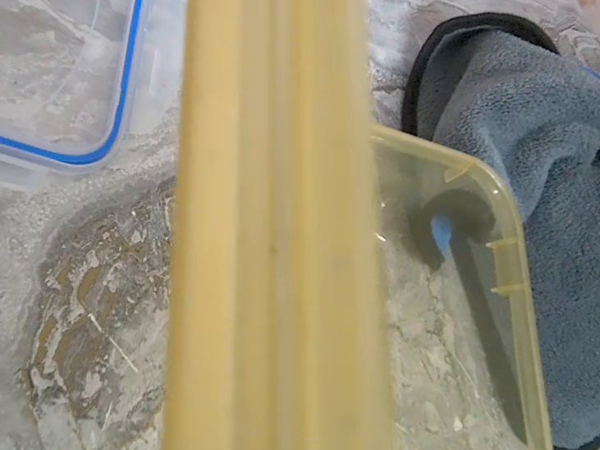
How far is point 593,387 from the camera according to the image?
29.0 cm

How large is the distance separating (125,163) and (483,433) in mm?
212

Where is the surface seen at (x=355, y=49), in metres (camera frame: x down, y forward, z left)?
(-0.018, 0.061, -0.006)

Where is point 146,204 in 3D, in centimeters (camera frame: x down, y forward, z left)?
(-0.8, 22.4, 6.5)

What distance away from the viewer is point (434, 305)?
29.2cm

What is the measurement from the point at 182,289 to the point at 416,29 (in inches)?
13.52

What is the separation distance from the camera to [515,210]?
0.854ft

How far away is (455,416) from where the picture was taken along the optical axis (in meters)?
0.282

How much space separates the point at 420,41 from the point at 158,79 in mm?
189

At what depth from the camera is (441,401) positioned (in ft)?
0.917

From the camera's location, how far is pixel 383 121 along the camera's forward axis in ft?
1.045

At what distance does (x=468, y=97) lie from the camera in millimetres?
290

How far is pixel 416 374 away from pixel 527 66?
153 mm

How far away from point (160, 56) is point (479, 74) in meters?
0.164

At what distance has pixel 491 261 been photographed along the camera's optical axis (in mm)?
273

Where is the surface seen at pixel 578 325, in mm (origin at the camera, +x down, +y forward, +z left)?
(45, 288, -133)

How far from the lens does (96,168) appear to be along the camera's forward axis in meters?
0.215
